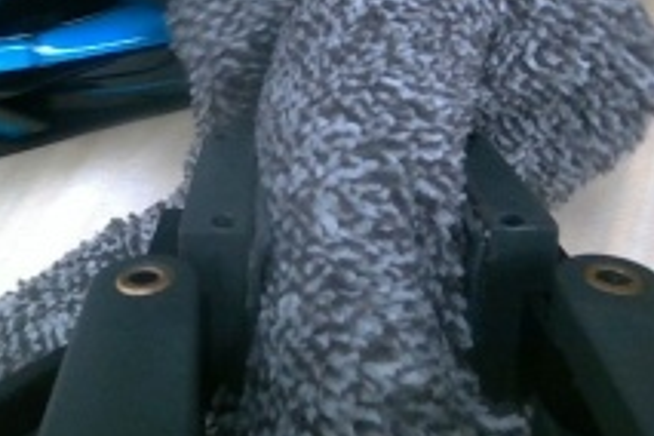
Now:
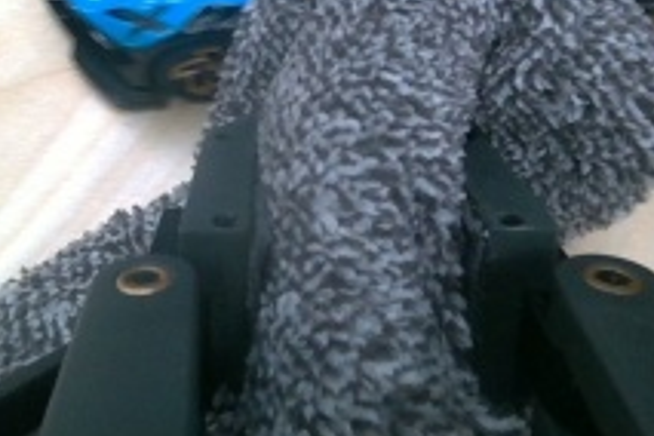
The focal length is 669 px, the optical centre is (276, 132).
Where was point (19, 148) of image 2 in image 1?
out of view
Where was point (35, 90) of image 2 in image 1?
out of view
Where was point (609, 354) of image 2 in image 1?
on the gripper
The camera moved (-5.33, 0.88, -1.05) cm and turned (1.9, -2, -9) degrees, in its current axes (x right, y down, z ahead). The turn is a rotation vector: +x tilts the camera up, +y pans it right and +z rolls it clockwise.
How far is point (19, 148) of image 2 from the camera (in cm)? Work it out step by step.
In image 1: out of view, so can't triangulate
Estimated depth ≈ 13.0 cm
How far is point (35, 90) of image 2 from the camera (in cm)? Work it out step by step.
In image 1: out of view, so can't triangulate
Estimated depth ≈ 13.6 cm
